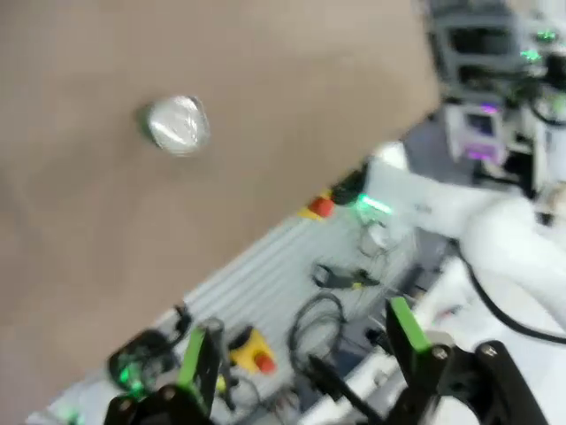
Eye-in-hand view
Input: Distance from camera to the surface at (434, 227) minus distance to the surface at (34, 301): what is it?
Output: approximately 332 millimetres
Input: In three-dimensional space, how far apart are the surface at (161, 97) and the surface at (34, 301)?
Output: approximately 320 millimetres
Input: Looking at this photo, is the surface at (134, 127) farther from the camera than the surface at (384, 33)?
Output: nope
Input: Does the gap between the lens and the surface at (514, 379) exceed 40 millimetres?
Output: yep
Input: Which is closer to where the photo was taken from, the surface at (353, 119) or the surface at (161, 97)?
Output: the surface at (161, 97)
